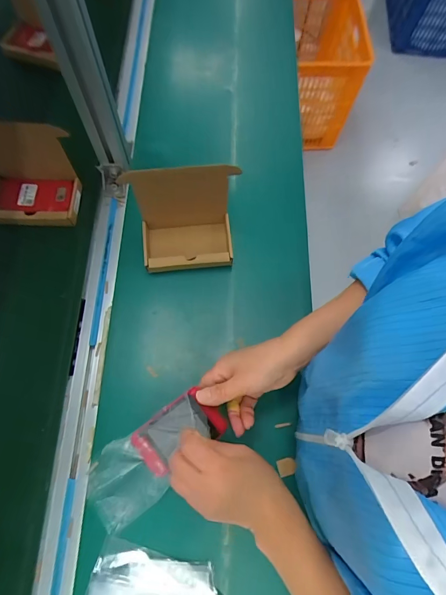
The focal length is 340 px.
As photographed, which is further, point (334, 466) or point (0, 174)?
point (0, 174)

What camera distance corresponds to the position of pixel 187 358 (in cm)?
49.7

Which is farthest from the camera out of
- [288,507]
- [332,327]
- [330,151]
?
[330,151]

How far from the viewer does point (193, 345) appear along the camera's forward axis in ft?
1.641

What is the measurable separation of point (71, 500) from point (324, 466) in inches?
13.05

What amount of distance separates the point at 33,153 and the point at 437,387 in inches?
23.38

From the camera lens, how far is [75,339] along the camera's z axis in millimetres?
507

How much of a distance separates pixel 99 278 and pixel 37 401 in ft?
0.620

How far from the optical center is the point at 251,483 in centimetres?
31.2

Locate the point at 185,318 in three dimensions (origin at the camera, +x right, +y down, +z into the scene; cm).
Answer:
(-5.6, 3.2, 51.2)

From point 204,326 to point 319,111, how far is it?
1.449 m

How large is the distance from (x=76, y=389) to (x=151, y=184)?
0.299 metres

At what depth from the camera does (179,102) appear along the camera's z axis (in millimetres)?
1048

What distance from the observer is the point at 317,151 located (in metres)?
1.721

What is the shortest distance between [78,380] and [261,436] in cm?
26.2

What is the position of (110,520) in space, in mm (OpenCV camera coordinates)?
(-131, 261, 404)

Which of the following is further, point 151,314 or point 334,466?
point 151,314

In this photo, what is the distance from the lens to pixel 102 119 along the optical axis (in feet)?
1.545

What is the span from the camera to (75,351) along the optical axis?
1.662ft

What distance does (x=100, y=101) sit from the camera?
1.458 feet

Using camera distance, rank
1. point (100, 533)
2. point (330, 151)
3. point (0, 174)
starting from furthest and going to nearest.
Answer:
point (330, 151), point (0, 174), point (100, 533)

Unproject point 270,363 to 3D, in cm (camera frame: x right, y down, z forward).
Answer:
(4.9, 6.9, 35.7)

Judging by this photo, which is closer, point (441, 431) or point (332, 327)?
point (441, 431)
